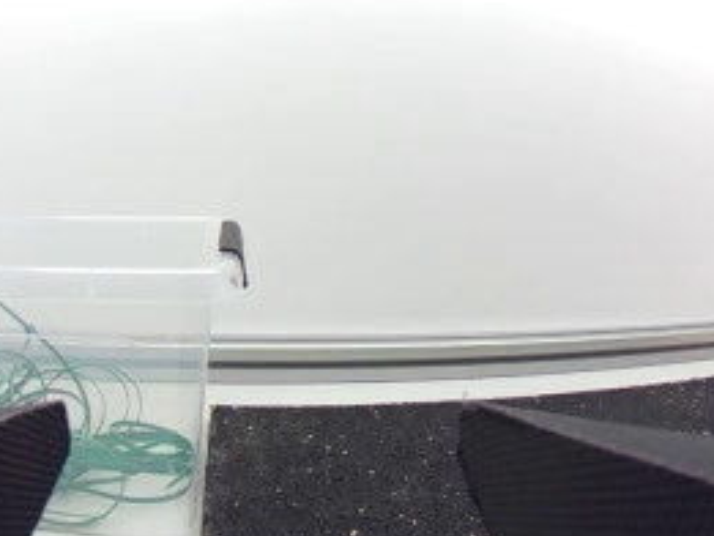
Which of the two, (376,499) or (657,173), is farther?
(657,173)

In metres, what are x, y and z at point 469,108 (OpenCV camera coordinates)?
(0.121, -0.167, 0.633)

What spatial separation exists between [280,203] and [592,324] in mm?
403

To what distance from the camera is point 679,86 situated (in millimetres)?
678

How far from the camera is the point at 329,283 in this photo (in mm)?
646

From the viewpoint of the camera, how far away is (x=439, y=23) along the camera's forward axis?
607mm

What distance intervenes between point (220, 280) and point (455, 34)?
17.27 inches

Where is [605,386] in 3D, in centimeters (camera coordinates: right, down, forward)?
(27.2, 12.7, 62.6)

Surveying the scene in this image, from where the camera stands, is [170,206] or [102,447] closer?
[102,447]

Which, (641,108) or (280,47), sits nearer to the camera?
(280,47)

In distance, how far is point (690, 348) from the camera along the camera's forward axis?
712 mm

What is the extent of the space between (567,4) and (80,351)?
61.1 cm

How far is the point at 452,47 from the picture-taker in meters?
0.616

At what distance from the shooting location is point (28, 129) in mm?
549

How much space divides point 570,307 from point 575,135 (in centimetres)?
20.0

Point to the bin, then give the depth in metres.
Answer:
[28, 313], 0.283 metres

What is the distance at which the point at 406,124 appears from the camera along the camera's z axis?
2.048 ft

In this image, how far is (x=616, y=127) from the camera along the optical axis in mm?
672
